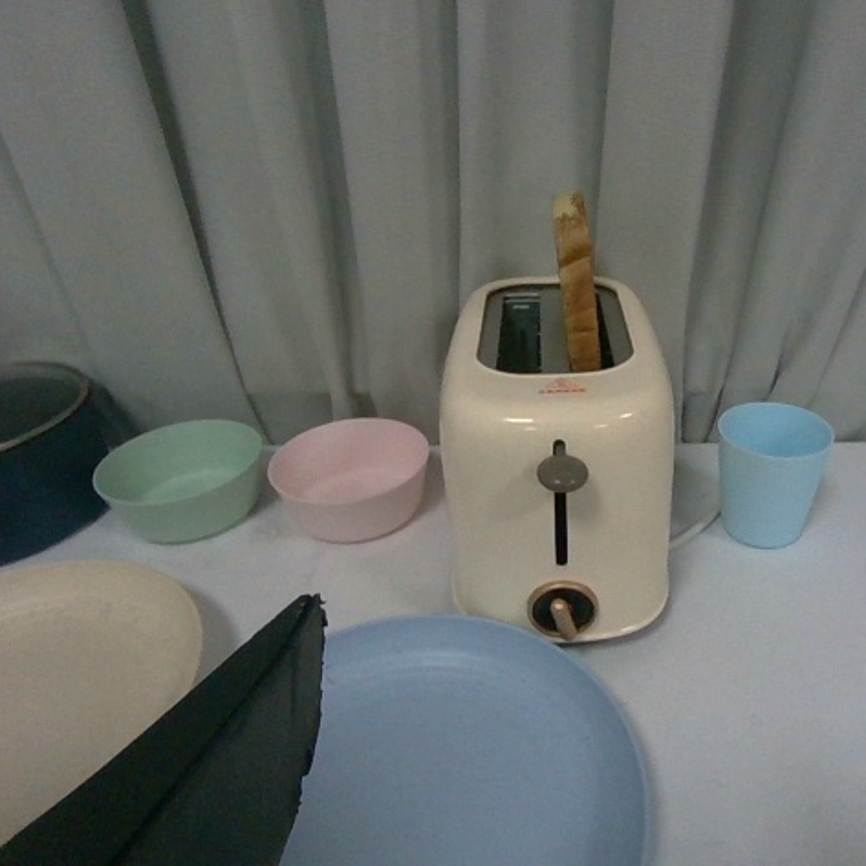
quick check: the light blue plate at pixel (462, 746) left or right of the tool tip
Left.

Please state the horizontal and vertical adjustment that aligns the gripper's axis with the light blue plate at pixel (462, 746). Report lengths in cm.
Left: 4.6cm; down: 25.9cm.

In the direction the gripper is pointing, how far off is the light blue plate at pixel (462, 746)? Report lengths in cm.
17.0cm.

